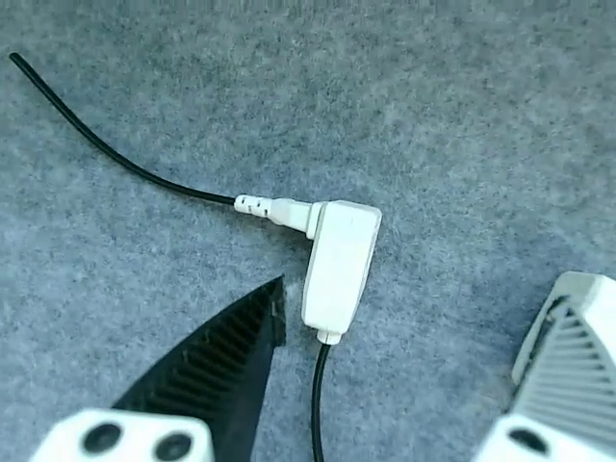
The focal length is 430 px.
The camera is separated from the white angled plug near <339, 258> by 0.159m.
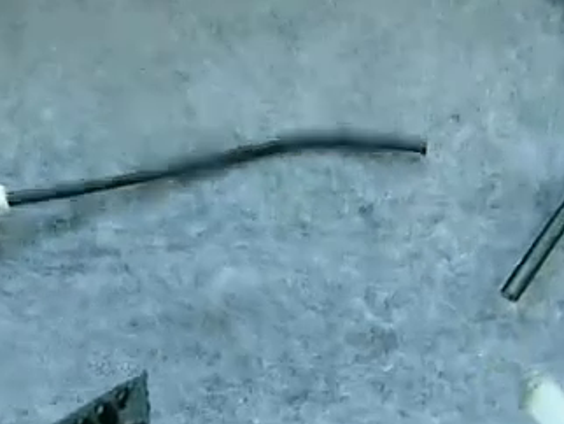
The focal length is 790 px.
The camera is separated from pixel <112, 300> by 0.232m.
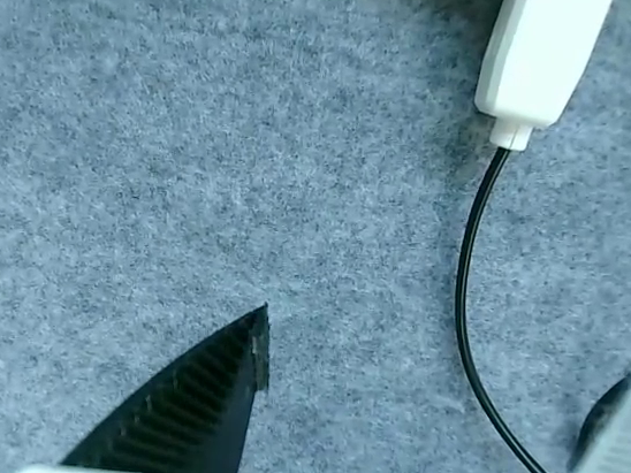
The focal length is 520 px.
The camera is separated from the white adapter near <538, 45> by 0.127m.
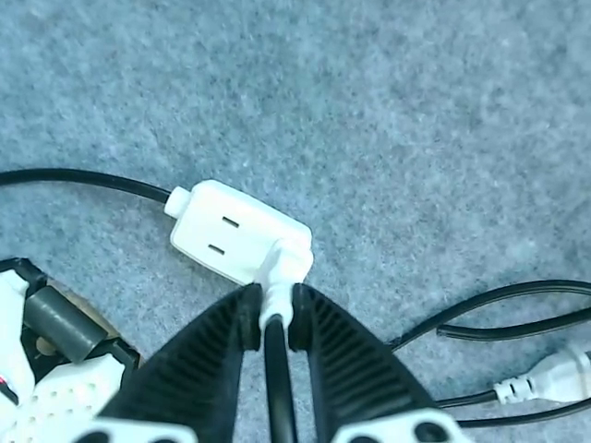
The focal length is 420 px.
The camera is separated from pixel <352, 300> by 0.176m.
